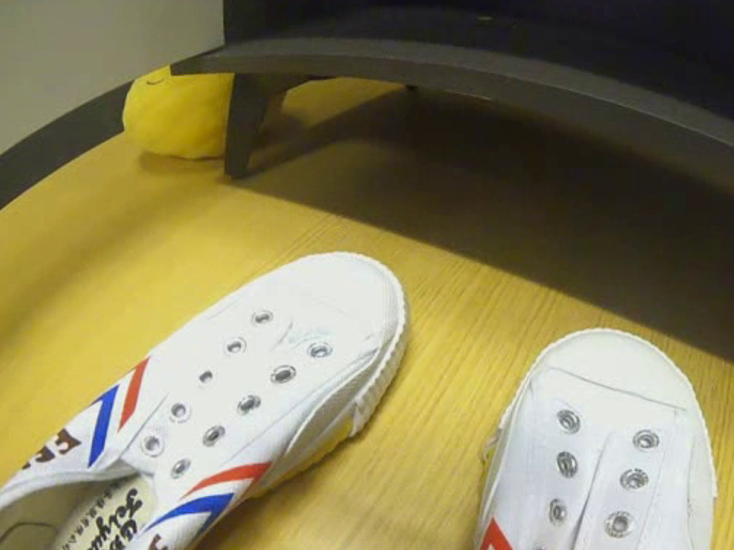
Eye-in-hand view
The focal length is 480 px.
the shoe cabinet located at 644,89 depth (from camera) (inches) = 6.1
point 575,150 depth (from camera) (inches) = 13.3
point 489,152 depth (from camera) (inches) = 13.1
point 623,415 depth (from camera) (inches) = 5.2
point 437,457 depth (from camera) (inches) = 6.2
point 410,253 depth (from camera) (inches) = 9.7
